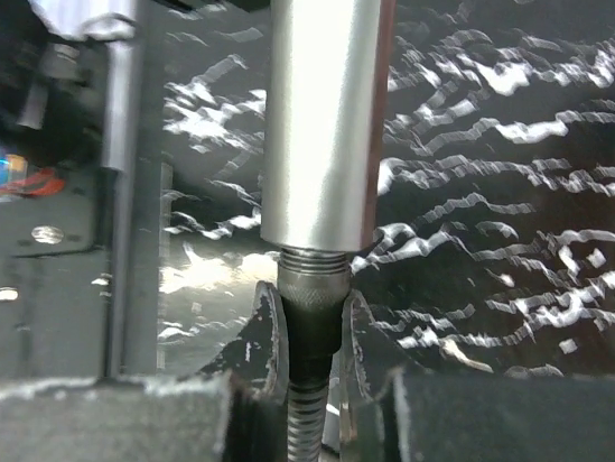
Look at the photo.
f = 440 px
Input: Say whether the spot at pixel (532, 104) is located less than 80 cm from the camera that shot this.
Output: Yes
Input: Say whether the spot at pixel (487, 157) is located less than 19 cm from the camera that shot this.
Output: No
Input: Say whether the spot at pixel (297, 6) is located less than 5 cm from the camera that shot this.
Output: No
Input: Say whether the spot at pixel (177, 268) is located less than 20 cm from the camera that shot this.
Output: No
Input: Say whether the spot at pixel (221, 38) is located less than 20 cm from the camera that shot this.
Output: No
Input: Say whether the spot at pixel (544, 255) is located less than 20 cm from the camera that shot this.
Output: No
